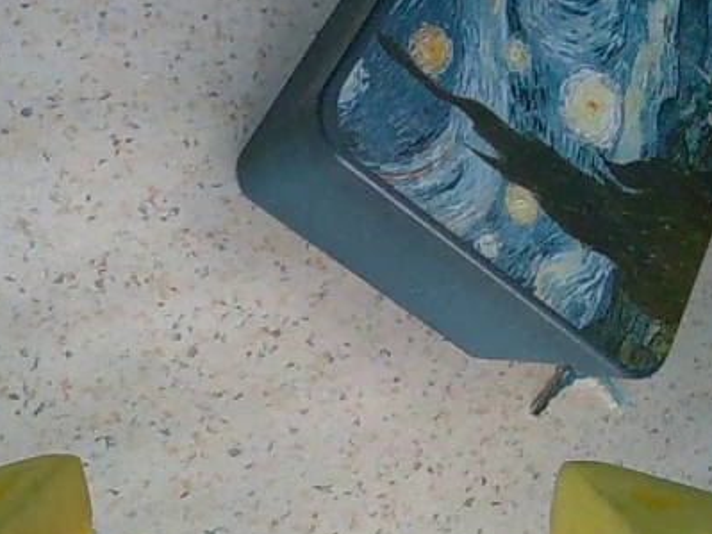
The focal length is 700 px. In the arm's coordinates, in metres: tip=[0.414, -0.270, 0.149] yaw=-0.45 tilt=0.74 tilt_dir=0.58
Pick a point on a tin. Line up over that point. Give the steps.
Tin: at (550, 83)
Where the gripper would land: (138, 410)
Offset right in the image: about 0.097 m
Offset up in the image: about 0.093 m
Image right, in the arm's axes = (cos(yaw), sin(yaw)) = (cos(-0.45), sin(-0.45)) = (0.900, -0.435)
Image up, in the arm's axes = (-sin(yaw), cos(yaw)) = (0.435, 0.900)
Move = offset right * image right + offset up * image up = 0.097 * (0.900, -0.435) + 0.093 * (0.435, 0.900) = (0.128, 0.042) m
Goal = tip + move = (0.414, -0.270) + (0.128, 0.042) = (0.542, -0.228) m
Distance to move = sqrt(0.128^2 + 0.042^2) = 0.135 m
Already lined up (within 0.02 m)? 0.135 >= 0.02, so no
